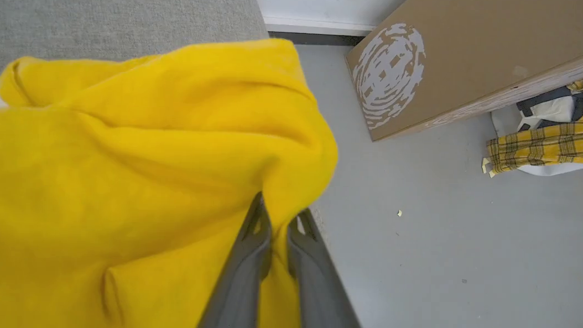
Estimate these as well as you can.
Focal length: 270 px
Question: Distance, the brown cardboard panel at (x=490, y=37) to the grey floor at (x=425, y=270) (cm)?
Answer: That's roughly 51.6 centimetres.

Question: Distance from the point at (x=508, y=239) to the point at (x=373, y=139) (cm)?
Answer: Just about 55.0 centimetres.

Question: Say the depth of the brown cardboard panel at (x=490, y=37). Answer in cm.
Answer: About 45.4 centimetres.

Question: the depth at the grey floor at (x=425, y=270) (cm)?
Answer: 67.1 centimetres.

